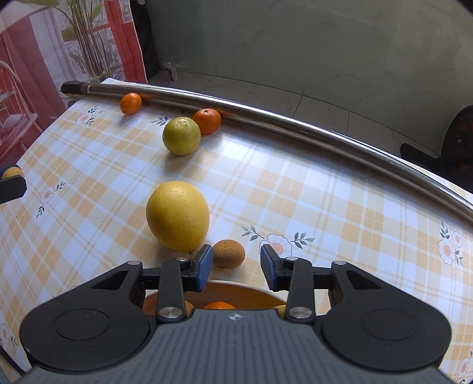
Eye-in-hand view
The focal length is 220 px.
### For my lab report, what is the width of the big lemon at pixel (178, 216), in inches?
About 2.2 in across.

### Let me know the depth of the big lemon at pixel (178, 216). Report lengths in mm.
Maybe 168 mm.

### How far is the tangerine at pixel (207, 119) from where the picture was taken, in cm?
Close to 27.1 cm.

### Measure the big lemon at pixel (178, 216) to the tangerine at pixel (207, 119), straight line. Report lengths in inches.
It's about 6.1 in.

